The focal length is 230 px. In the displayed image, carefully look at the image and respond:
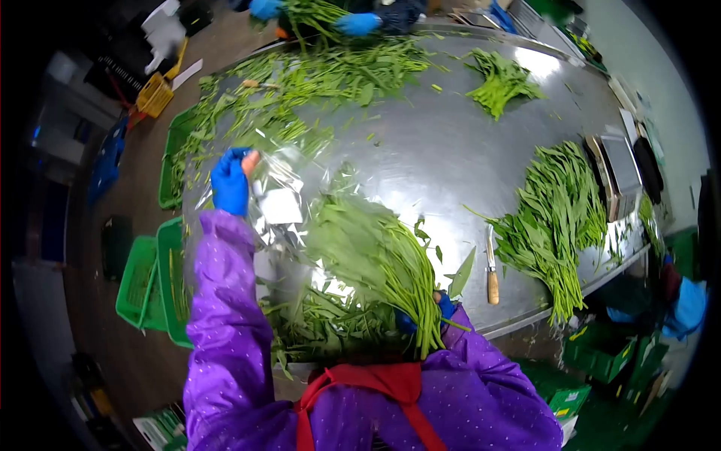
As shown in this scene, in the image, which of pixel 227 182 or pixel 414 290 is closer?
pixel 227 182

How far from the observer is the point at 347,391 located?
0.803 ft

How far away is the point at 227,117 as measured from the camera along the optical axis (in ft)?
2.061

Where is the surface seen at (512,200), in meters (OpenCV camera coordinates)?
(0.413, -0.073, 0.540)

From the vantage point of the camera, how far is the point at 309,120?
24.17 inches

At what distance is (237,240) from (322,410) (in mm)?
258

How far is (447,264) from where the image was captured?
1.755ft

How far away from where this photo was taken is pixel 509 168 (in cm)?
55.2

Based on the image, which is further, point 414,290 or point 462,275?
point 462,275

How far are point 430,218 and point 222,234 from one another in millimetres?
456

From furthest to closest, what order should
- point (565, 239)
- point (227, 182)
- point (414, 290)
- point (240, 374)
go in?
point (565, 239) → point (414, 290) → point (227, 182) → point (240, 374)

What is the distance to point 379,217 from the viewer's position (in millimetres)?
354

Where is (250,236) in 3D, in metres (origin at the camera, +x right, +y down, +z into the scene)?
(-0.169, 0.013, 0.320)

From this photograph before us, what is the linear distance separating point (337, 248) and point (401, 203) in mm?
255

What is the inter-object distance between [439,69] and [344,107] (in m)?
0.352

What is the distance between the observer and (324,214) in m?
0.380

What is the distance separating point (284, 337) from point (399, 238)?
0.380 meters

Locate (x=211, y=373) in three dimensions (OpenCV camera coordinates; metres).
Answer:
(-0.186, 0.179, 0.197)

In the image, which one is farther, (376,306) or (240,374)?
(376,306)

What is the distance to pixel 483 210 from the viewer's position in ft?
1.787

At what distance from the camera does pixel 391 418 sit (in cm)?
19.2

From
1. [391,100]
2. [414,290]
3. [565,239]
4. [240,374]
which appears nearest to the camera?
[240,374]

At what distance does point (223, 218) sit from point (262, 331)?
18.7 cm
